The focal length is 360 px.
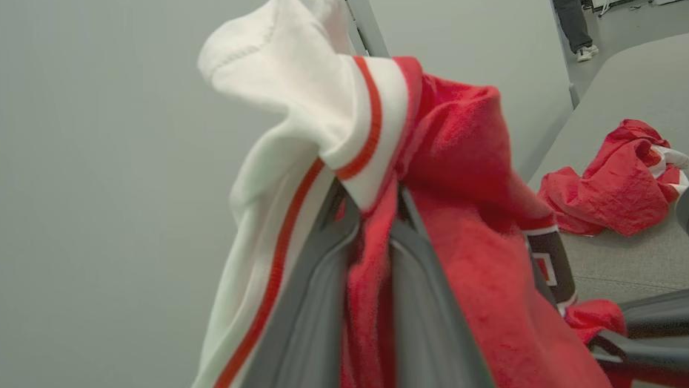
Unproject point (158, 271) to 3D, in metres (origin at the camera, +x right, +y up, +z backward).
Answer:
(-0.249, -0.103, -0.500)

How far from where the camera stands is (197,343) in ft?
1.77

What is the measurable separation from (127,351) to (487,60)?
1.05m

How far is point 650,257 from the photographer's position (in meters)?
0.43

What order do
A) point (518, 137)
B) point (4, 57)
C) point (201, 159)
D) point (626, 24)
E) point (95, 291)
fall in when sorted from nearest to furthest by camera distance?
1. point (4, 57)
2. point (95, 291)
3. point (201, 159)
4. point (518, 137)
5. point (626, 24)

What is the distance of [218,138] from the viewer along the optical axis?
1.761 feet

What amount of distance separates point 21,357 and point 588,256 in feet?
2.31

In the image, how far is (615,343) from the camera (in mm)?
136

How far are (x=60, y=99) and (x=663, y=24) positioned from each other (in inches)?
141.21

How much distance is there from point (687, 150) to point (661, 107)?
220 mm

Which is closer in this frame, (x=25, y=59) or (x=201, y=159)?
(x=25, y=59)

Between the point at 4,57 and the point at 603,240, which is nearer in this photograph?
the point at 4,57

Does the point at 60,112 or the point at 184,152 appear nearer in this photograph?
the point at 60,112

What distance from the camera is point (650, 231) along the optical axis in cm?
45.0

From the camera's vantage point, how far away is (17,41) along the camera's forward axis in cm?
38.0

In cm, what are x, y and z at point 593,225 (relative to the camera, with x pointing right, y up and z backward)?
(34.0, -4.4, -47.7)

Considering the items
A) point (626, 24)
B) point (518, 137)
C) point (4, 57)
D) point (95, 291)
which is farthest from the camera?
point (626, 24)

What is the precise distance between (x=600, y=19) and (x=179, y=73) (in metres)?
4.14

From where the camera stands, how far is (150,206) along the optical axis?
486 mm

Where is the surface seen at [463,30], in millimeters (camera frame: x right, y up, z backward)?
(324, 443, -920)

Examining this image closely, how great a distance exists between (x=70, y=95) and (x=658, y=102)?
41.19 inches

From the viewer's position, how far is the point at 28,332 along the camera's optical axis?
0.42 m

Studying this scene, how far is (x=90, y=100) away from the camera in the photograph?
43.2cm
